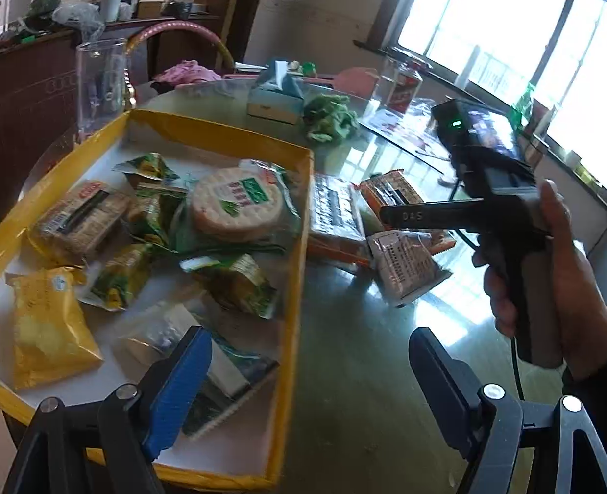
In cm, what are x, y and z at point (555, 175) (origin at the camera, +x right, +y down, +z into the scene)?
(137.5, -39.6, 119.2)

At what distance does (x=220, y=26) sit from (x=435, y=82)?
1208mm

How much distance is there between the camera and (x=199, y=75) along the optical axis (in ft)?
1.768

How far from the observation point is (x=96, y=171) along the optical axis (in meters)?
0.249

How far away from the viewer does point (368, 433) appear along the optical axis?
19.7 cm

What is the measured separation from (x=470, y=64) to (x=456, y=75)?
5.45 inches

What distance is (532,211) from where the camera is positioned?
0.144 metres

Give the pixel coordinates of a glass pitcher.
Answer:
(99, 84)

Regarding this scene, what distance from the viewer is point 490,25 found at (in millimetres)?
1093

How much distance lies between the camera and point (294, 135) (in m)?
0.438

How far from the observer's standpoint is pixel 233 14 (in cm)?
135.8

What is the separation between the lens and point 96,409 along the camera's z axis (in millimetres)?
64

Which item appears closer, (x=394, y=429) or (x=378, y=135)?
(x=394, y=429)

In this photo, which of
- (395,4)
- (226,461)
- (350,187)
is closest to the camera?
(226,461)

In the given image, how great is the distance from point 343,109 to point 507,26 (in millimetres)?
1549

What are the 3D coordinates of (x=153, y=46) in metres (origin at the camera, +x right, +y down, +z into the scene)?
(-0.676, -0.896, 1.010)

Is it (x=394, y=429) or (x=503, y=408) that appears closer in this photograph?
(x=503, y=408)

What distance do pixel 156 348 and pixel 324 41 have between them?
1.865m
